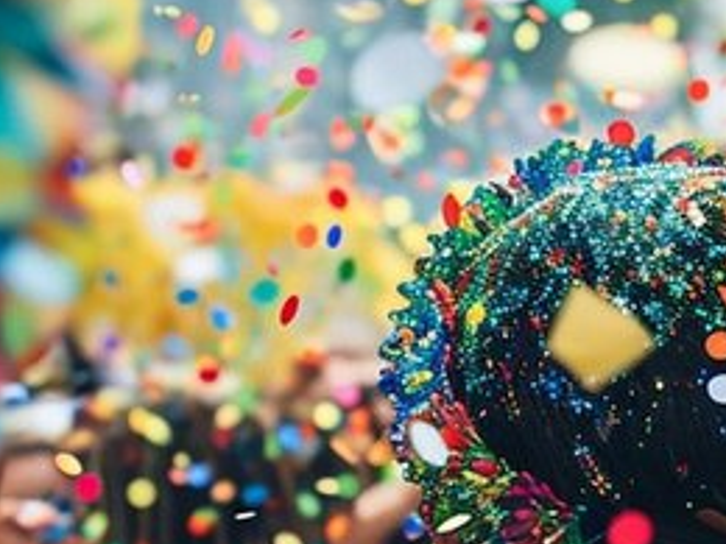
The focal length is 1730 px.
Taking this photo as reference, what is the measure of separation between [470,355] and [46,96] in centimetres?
60

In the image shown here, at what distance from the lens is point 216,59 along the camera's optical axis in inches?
162

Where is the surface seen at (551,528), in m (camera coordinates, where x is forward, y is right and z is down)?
(1.30, 0.14, 0.19)

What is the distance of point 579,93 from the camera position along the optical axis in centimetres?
413

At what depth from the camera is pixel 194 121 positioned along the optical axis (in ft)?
12.4

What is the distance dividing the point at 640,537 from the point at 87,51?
60 centimetres

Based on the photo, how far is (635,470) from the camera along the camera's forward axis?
50.3 inches

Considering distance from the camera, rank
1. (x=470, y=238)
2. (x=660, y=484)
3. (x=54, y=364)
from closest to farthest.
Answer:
(x=660, y=484), (x=470, y=238), (x=54, y=364)

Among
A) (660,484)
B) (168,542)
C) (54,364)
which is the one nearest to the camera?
(660,484)

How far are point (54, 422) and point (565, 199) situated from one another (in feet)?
7.79

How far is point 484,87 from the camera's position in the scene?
375 cm

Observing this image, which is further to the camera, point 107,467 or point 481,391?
point 107,467

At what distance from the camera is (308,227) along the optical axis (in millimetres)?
3846

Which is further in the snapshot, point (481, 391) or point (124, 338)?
point (124, 338)

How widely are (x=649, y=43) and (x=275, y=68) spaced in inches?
31.9

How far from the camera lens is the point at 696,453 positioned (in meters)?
1.26

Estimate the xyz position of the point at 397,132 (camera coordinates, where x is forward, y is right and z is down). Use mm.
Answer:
(3468, 72, -278)

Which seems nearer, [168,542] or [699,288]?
[699,288]

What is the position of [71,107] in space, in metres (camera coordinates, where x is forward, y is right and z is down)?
(0.89, -0.15, -0.08)

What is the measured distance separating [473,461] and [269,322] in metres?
2.94

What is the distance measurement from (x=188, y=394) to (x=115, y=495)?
0.89ft

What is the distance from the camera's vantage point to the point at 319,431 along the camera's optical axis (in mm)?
3885

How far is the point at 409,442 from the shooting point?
1.49m
